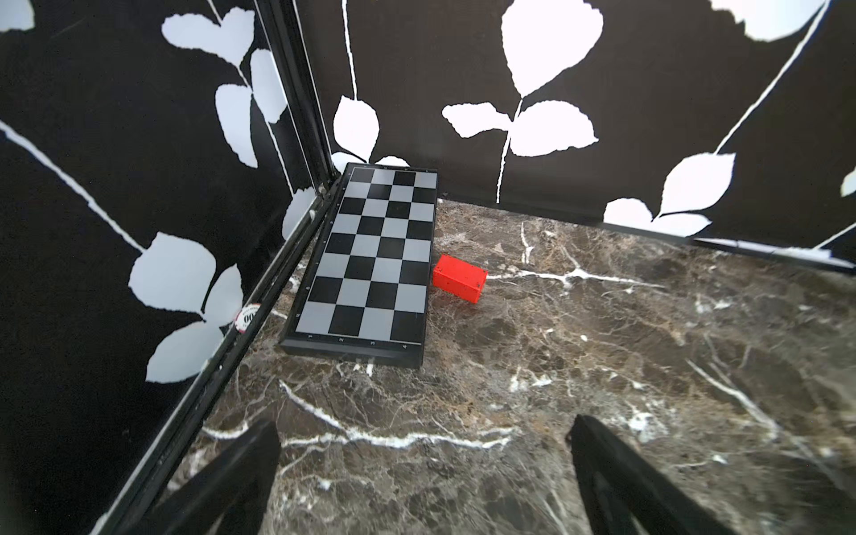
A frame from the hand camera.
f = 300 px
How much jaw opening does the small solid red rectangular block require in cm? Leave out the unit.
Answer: 3.9
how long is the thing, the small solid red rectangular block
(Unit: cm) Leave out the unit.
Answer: 5.9
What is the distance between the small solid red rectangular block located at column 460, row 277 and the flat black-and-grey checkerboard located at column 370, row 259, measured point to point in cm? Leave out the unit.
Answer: 10.7
